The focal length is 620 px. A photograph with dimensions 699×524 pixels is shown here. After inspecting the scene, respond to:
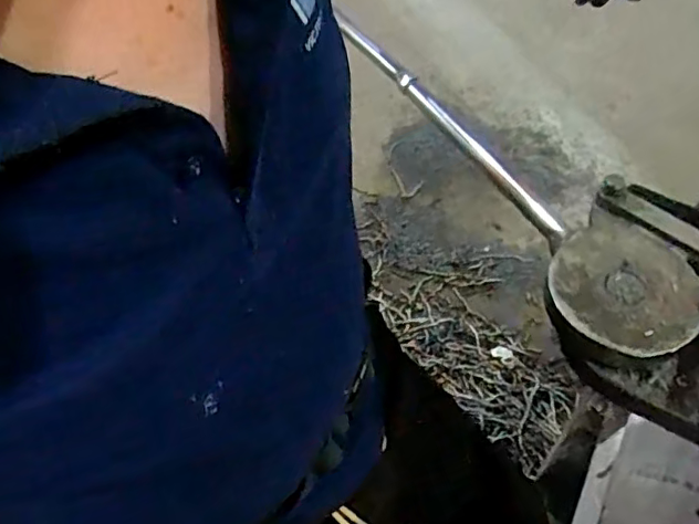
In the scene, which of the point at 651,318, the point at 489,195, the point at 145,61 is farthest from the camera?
the point at 489,195

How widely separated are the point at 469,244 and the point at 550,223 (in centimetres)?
107.7

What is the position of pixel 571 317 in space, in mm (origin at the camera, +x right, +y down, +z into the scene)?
(144, 36, 401)

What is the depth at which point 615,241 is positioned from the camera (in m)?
0.437

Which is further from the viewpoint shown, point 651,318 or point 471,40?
point 471,40

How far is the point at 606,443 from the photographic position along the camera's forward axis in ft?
2.343

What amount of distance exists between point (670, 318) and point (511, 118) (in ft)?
4.930

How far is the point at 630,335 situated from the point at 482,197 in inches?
48.60

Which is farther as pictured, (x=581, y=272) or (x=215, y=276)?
(x=581, y=272)

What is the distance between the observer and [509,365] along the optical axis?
1.301 meters

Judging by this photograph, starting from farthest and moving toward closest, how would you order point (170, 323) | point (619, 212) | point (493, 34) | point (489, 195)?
point (493, 34) → point (489, 195) → point (619, 212) → point (170, 323)

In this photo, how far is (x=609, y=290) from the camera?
416mm

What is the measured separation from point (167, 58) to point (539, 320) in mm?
1305

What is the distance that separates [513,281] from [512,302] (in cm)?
5.8

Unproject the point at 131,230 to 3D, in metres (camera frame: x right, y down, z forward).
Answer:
(-0.074, -0.011, 0.212)

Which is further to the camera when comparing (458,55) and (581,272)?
(458,55)

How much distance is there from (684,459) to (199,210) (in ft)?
1.535

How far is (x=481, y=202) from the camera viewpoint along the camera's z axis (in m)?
1.586

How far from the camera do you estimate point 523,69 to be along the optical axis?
6.151 feet

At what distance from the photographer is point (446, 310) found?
1.410m

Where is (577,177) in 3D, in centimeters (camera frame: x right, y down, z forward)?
(63.3, -23.4, 170.9)

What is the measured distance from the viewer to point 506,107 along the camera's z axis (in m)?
1.836

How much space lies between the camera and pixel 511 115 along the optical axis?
5.949 ft
